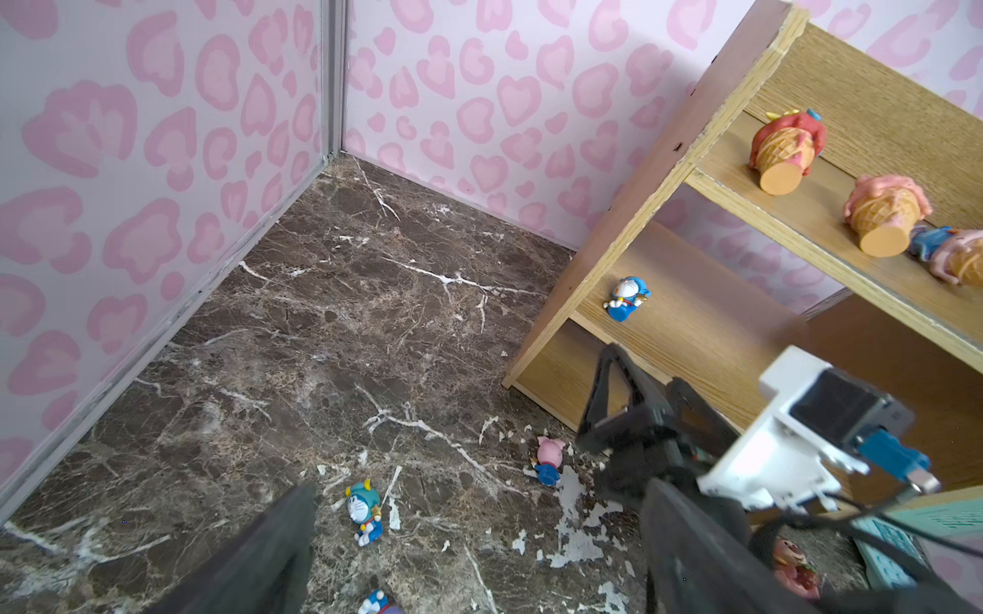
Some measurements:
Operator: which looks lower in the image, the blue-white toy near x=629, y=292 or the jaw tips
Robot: The jaw tips
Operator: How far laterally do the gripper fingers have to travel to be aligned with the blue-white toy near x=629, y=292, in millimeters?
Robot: Right 150 millimeters
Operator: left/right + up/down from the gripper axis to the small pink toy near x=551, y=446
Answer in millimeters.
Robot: Right 85 millimeters; down 239 millimeters
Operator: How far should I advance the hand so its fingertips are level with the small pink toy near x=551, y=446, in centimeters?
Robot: 23.5 centimeters
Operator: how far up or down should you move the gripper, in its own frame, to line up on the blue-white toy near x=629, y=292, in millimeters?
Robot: Down 57 millimeters
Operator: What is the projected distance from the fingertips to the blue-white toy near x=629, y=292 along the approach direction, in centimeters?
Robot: 25.0 centimeters
